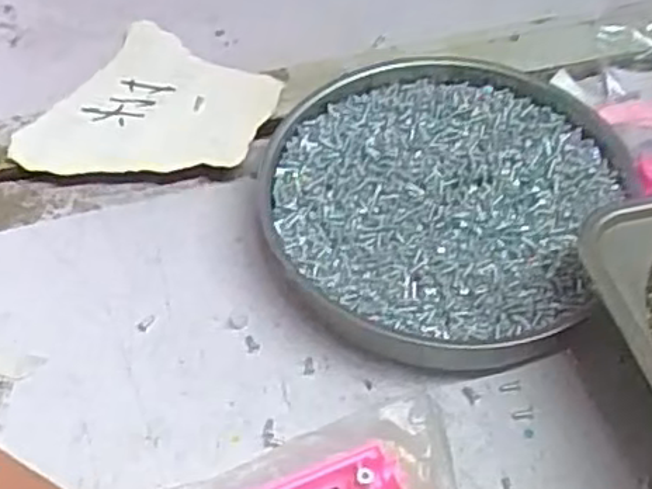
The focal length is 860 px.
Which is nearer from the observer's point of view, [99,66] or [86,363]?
[86,363]

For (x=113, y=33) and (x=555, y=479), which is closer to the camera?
(x=555, y=479)

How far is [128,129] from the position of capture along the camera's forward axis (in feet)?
1.179

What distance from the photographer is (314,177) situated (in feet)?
1.087

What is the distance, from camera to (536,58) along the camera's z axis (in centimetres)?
38.9

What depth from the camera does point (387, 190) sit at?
1.096 feet

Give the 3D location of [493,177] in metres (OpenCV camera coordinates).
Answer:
(0.065, -0.026, 0.334)

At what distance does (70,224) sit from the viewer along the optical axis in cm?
33.8

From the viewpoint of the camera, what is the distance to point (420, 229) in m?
0.324

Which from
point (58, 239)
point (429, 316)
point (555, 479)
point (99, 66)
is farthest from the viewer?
point (99, 66)

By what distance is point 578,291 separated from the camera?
29.3 cm

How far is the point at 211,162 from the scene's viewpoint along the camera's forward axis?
33.9 centimetres

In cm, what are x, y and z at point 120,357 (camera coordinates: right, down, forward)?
(-7.2, 4.0, 29.7)

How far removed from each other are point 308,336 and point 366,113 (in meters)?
0.102

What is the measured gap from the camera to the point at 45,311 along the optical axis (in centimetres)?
30.9

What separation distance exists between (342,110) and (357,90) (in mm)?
12

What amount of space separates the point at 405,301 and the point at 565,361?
5.9 cm

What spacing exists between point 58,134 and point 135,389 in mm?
125

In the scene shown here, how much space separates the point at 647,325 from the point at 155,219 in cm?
18.6

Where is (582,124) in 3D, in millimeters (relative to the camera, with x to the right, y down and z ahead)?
(101, -47, 341)

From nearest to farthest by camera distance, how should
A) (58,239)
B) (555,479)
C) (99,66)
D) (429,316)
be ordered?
(555,479), (429,316), (58,239), (99,66)

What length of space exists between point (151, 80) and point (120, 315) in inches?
4.64

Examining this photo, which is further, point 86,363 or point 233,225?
point 233,225
